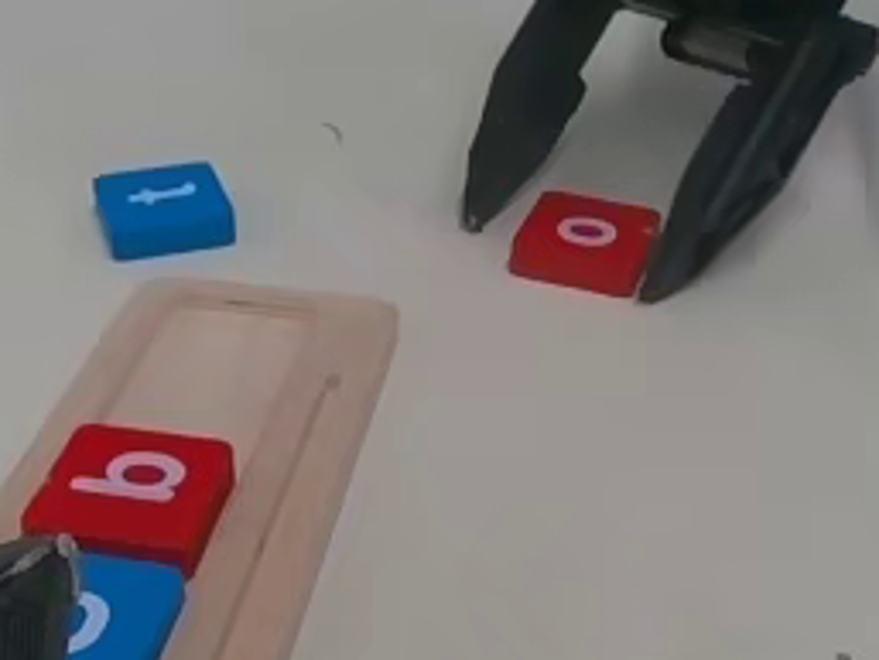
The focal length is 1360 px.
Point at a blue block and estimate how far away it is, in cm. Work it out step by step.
Location: (159, 210)
Opposite edges: (101, 218), (230, 202)
Apparent size = √((230 − 101)² + (218 − 202)²) = 130 px
Actual size ≈ 3.1 cm
Distance from the camera = focal length × actual size / apparent size = 1360 × 3.1 / 130 = 32.4 cm
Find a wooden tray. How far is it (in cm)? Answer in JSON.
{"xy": [265, 367], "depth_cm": 28.8}
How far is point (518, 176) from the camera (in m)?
0.346
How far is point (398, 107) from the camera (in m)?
0.400
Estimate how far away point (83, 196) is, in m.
0.352
